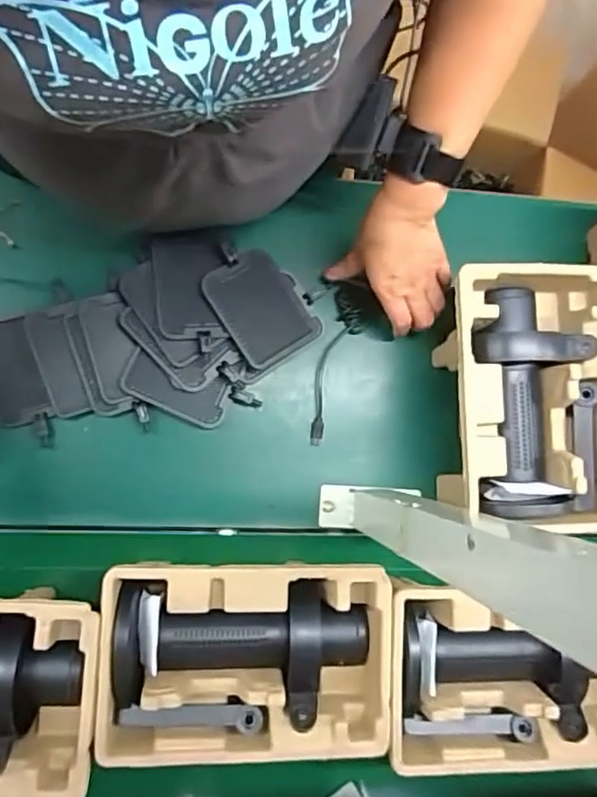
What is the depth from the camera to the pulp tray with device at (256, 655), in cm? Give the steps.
Edge pixels: (97, 668), (390, 668)
True span across the view ≈ 23.6 cm
Span in pixels = 390 − 97 = 293 px
Focal length ≈ 620 px
Depth = focal length × true span / span in pixels = 620 × 23.6 / 293 = 49.9 cm
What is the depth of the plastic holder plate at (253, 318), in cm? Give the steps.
Edge pixels: (234, 256), (295, 350)
True span across the view ≈ 10.5 cm
Span in pixels = √((295 − 234)² + (350 − 256)²) = 112 px
Depth = focal length × true span / span in pixels = 620 × 10.5 / 112 = 58.1 cm
